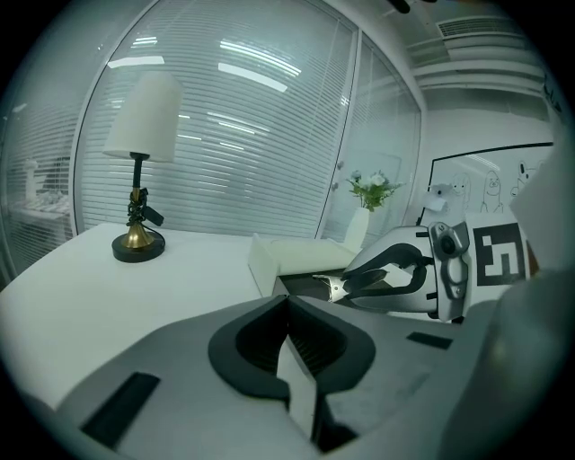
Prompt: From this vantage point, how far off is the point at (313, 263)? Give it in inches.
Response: 9.5 inches

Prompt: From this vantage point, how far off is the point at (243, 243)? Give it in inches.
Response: 17.4 inches

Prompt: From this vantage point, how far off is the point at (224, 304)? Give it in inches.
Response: 7.3 inches

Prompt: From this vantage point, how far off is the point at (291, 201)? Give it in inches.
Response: 22.1 inches

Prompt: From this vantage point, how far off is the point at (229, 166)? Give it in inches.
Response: 16.6 inches

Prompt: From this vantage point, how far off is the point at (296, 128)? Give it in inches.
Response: 18.5 inches

